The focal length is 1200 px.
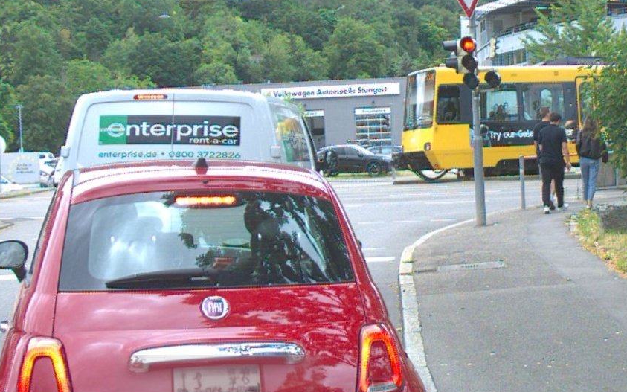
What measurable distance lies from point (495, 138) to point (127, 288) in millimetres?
33598

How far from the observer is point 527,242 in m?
15.6

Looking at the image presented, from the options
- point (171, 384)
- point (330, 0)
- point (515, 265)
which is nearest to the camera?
point (171, 384)

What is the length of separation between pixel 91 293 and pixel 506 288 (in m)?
7.85

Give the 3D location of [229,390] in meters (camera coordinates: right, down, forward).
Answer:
(-0.28, 0.62, 4.04)

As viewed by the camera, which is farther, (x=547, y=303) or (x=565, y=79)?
(x=565, y=79)

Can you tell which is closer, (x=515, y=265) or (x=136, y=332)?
(x=136, y=332)

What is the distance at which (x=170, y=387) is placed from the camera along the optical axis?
13.2 feet

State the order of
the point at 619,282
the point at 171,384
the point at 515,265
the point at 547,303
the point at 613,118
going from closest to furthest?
the point at 171,384, the point at 547,303, the point at 619,282, the point at 515,265, the point at 613,118

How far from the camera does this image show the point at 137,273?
13.5 feet

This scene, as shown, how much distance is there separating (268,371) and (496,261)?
9.75 metres

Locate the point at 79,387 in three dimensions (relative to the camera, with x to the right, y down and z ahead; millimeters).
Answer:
(-799, 622, 4189)

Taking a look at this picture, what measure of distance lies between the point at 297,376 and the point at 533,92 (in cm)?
3690

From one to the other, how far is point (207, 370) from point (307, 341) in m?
0.37

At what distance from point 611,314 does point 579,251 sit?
4482 mm

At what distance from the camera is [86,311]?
13.7 feet

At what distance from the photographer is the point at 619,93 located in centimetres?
1818

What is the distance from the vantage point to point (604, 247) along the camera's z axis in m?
14.4

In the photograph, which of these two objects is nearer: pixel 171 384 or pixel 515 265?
pixel 171 384

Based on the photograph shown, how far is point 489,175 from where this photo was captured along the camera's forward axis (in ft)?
123

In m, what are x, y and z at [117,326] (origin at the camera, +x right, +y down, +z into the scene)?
(-0.66, 0.42, 4.13)

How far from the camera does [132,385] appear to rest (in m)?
4.03

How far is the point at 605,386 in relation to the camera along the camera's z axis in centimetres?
722
